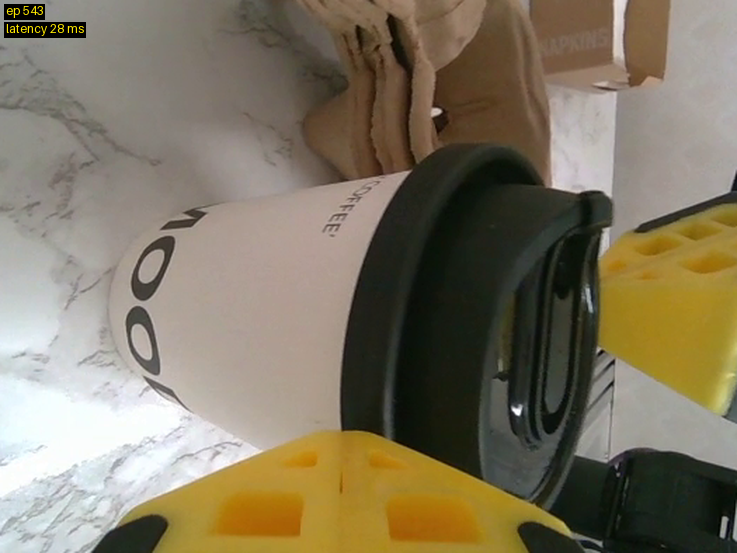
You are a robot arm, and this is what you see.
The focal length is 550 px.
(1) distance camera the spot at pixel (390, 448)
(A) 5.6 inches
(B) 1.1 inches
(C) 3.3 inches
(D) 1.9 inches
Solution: C
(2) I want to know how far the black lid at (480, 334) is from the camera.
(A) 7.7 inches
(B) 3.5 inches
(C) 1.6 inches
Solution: B
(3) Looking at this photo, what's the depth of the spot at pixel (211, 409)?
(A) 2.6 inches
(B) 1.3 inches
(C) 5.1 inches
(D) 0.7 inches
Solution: C
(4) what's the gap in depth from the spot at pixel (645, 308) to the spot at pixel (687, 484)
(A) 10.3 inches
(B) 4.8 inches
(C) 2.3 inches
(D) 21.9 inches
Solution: A
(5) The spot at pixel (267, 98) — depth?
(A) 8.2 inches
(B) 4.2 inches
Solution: A
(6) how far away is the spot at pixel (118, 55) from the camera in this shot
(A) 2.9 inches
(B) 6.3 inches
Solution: B
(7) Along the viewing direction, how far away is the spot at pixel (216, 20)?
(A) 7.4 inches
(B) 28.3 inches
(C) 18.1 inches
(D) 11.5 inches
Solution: A
